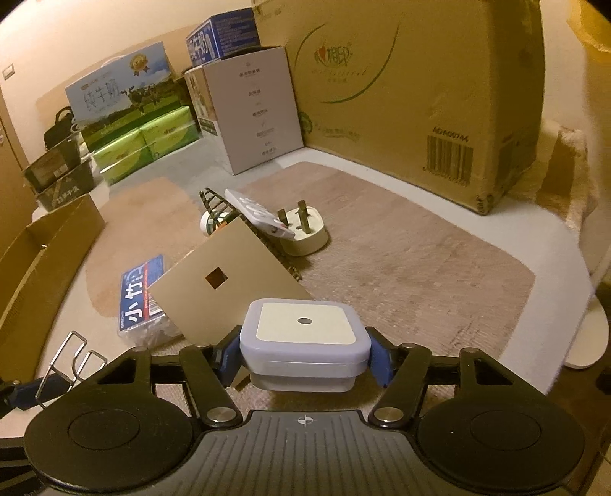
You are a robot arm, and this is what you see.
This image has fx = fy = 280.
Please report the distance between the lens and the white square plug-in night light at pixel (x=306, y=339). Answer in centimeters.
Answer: Maybe 10.9 cm.
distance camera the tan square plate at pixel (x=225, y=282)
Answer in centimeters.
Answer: 19.1 cm from the camera.
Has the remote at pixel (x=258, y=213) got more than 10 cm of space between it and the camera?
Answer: Yes.
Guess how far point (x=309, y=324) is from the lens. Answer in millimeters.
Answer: Around 120 mm.
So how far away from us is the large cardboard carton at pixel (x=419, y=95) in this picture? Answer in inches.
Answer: It's 9.2 in away.
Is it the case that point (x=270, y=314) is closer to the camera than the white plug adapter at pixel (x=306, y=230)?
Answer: Yes.
